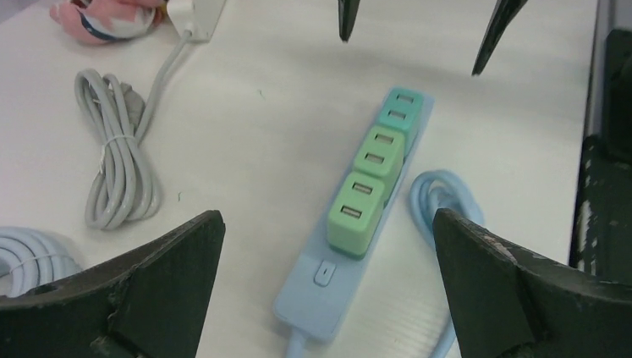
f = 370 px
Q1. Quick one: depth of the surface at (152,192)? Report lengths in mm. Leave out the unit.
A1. 308

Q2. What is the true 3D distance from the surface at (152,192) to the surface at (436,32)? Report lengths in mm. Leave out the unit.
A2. 353

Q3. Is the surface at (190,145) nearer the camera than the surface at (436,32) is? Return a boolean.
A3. true

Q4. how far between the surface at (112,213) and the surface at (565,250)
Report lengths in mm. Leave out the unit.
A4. 346

